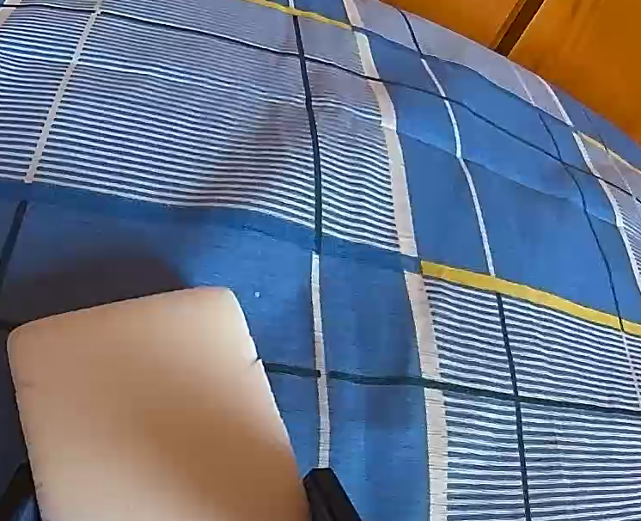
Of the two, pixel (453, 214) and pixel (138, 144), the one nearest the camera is pixel (138, 144).
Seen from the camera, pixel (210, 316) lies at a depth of 0.124 m.
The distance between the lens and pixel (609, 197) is 0.323 m.
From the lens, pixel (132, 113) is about 0.189 m away.
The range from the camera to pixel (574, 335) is 0.226 m.
